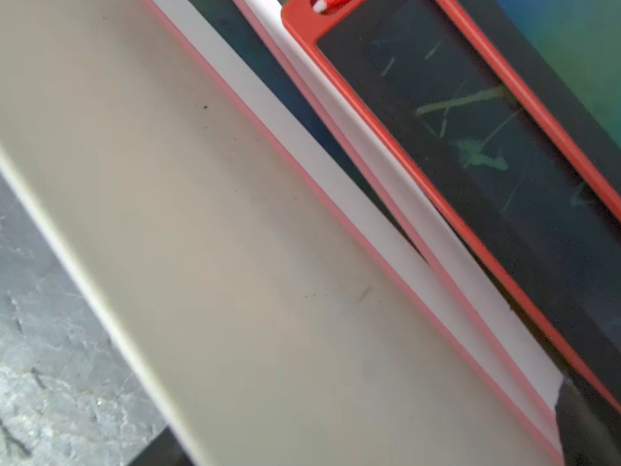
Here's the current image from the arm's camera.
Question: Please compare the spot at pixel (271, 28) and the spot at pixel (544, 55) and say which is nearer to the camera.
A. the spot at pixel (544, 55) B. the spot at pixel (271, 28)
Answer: A

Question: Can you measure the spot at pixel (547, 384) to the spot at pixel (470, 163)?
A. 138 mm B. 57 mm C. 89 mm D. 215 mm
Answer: B

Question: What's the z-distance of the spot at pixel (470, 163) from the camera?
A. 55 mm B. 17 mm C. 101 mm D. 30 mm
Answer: C

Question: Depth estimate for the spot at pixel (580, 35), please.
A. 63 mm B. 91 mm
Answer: B

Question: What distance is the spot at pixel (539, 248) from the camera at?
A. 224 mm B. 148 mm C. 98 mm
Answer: C

